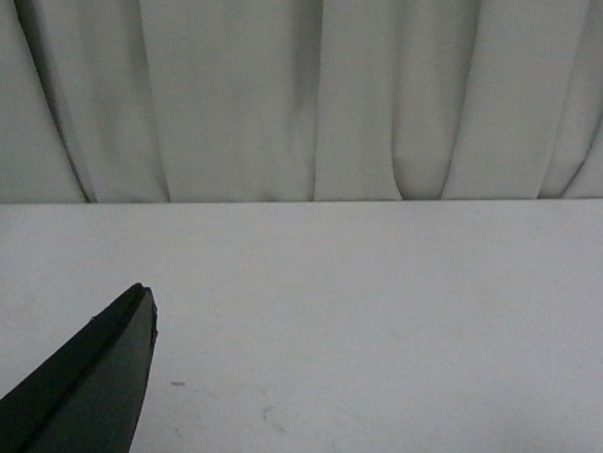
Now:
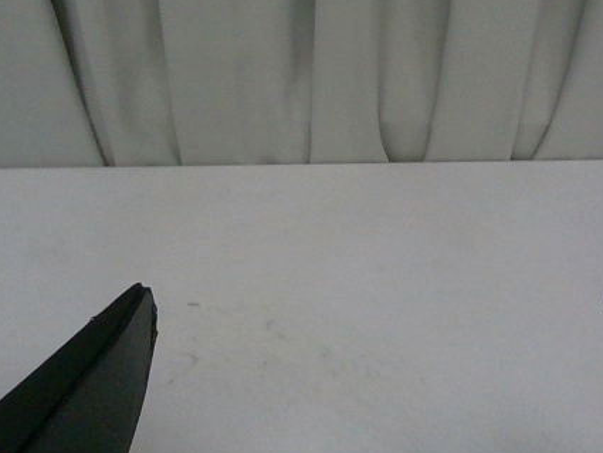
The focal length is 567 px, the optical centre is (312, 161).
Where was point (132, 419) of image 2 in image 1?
on the gripper
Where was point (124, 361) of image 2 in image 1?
on the gripper
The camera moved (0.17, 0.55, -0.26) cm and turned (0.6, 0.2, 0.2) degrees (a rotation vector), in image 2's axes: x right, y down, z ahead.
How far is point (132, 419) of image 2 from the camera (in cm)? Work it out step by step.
Same point in image 1: it moves with the camera, so can't triangulate
Depth ≈ 9.2 cm
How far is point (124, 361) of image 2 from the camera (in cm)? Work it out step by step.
Same point in image 1: it moves with the camera, so can't triangulate
Depth ≈ 8.9 cm
